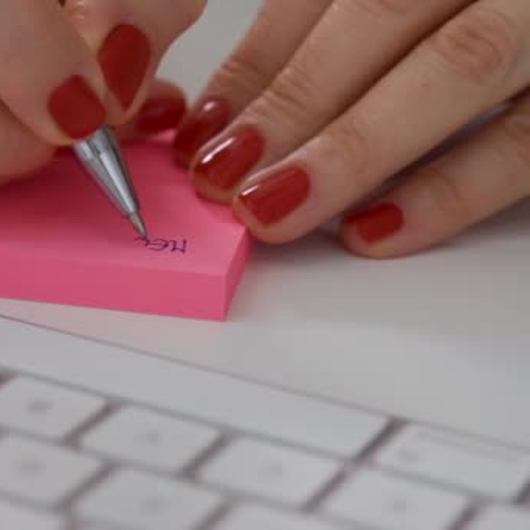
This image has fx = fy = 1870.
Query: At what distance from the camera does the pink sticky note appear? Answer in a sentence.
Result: The camera is 33.5 centimeters from the pink sticky note.
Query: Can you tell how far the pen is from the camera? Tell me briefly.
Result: Maybe 34.5 centimeters.
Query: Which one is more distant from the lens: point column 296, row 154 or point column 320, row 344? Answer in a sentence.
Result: Point column 296, row 154 is further away.
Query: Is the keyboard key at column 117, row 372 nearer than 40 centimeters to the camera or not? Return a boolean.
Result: true
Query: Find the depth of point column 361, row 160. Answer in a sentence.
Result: Point column 361, row 160 sits about 35.8 centimeters away.
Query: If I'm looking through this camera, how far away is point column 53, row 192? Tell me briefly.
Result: Around 35.6 centimeters.
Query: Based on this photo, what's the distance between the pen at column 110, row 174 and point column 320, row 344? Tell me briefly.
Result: Looks like 5.7 centimeters.
